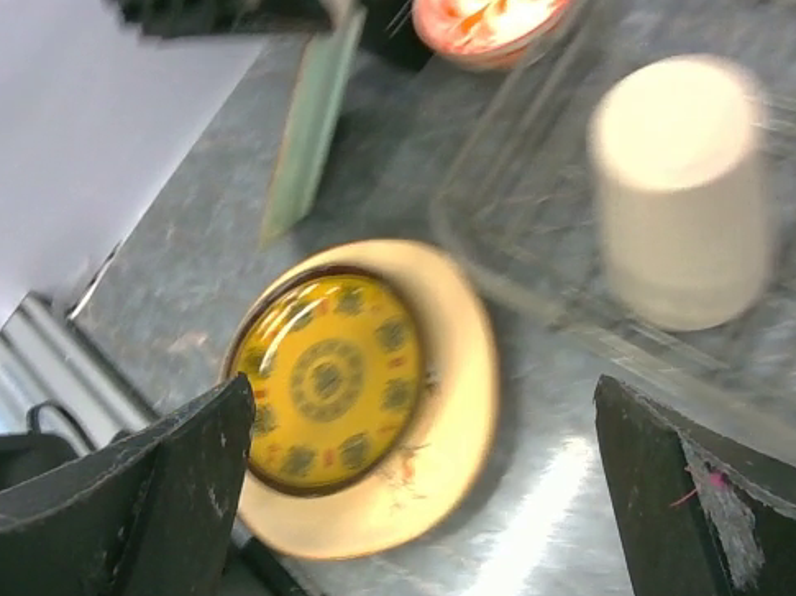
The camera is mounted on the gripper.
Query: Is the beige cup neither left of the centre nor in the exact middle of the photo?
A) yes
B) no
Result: A
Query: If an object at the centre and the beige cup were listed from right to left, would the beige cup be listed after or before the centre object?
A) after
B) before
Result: B
